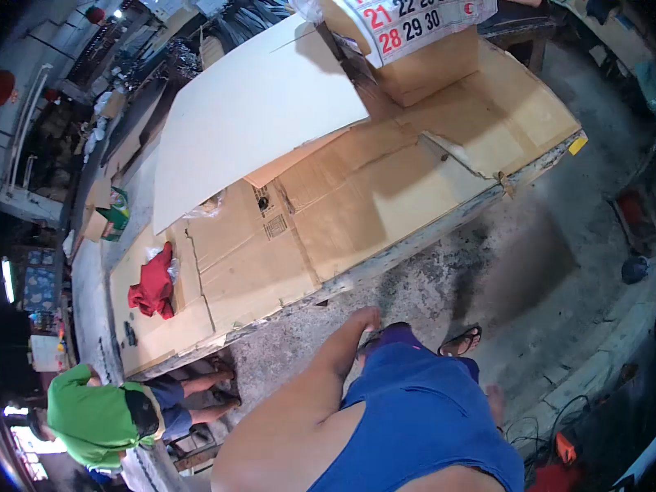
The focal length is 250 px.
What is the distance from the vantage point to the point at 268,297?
0.693m

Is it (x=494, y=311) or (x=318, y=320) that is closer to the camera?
(x=494, y=311)

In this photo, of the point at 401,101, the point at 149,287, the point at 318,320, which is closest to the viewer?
the point at 401,101

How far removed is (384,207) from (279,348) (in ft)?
3.934

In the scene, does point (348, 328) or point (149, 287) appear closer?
point (348, 328)

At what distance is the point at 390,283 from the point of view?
4.385 feet

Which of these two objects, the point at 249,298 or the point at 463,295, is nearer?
the point at 249,298

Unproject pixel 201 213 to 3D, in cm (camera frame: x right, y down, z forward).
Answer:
(-46.3, -12.2, 83.3)

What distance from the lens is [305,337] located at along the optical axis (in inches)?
56.07

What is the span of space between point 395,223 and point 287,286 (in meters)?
0.331

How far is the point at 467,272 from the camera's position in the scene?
1199 mm

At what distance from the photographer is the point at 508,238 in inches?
42.98

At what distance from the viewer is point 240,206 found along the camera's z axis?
79.6 centimetres

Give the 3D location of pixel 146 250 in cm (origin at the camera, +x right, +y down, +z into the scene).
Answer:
(-82.3, 1.6, 92.6)

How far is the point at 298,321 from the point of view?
4.786ft

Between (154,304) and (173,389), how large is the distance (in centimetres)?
70.5

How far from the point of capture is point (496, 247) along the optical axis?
3.738 feet

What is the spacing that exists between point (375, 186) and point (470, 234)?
0.868 metres

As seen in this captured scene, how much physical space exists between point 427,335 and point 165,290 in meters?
1.231

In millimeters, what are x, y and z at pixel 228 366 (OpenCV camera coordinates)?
(-712, 854, 1549)

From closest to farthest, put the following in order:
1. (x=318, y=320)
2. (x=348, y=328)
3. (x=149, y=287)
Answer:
(x=348, y=328), (x=149, y=287), (x=318, y=320)

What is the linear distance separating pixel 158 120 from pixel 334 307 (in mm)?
1569

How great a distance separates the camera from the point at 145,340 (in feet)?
2.776
